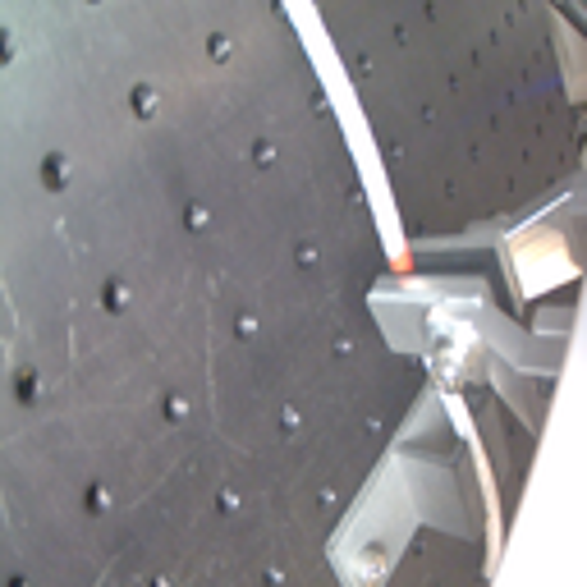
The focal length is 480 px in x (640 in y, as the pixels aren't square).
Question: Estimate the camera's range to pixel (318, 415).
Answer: 13.9 cm.

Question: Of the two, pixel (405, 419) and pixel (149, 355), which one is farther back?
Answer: Pixel (405, 419).

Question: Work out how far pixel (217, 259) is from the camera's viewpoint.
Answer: 11.9 cm.

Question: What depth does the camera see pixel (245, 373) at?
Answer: 12.4 cm.

